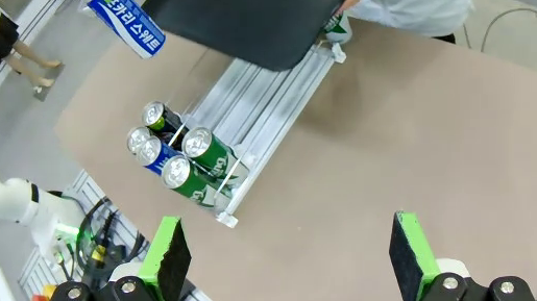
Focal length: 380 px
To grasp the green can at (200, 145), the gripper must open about 5.0 cm.
